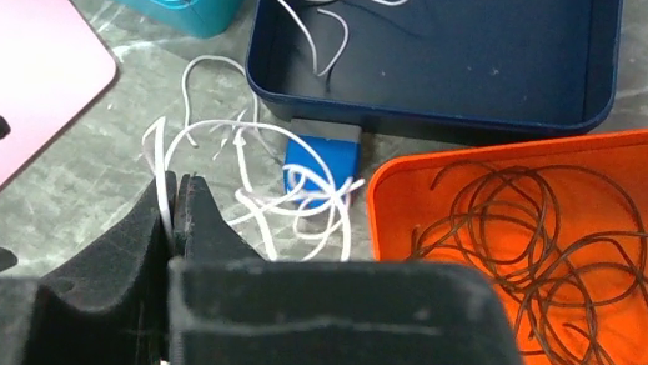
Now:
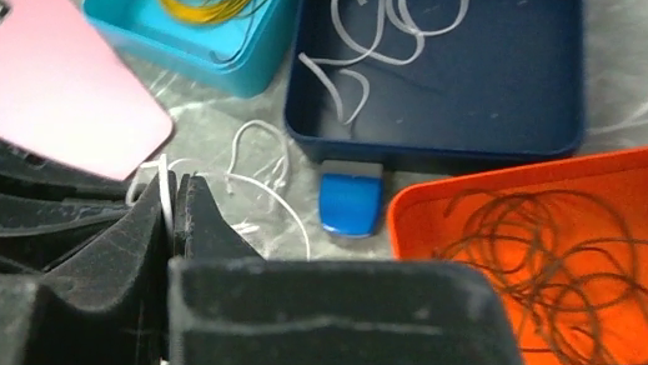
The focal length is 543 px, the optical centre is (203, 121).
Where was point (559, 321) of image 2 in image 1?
[552, 317]
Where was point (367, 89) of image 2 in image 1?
[347, 34]
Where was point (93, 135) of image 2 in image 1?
[23, 76]
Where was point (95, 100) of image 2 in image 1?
[26, 34]
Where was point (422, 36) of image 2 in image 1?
out of view
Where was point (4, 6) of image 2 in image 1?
out of view
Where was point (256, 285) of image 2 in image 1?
on the gripper
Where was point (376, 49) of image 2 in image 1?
out of view
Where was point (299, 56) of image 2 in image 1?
out of view
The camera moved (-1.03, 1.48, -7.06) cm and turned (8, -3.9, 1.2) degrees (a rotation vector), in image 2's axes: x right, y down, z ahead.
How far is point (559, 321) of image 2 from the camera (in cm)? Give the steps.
Match in image 1: (552, 317)
Lens distortion: small
Corrected for the turn = (552, 317) rotated by (-8, 3.9, -1.2) degrees = (638, 412)
Shift in y = 412 - 321 = 91 px
Pixels from centre = 412 - 121 = 291 px
Depth = (focal length * move down - pixels from centre * move ahead) / shift = (543 * 1.48 - 291 * (-7.06)) / 91 = (803.64 - (-2054.46)) / 91 = 2858.1 / 91 = 31.4 cm
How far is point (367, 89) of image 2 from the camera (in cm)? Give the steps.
Match in image 1: (347, 34)
Lens distortion: small
Corrected for the turn = (347, 34) rotated by (-8, 3.9, -1.2) degrees = (384, 106)
Shift in x = 384 - 367 = 17 px
Pixels from centre = 384 - 203 = 181 px
Depth = (focal length * move right - pixels from centre * move ahead) / shift = (543 * (-1.03) - 181 * (-7.06)) / 17 = (-559.29 - (-1277.86)) / 17 = 718.57 / 17 = 42.3 cm
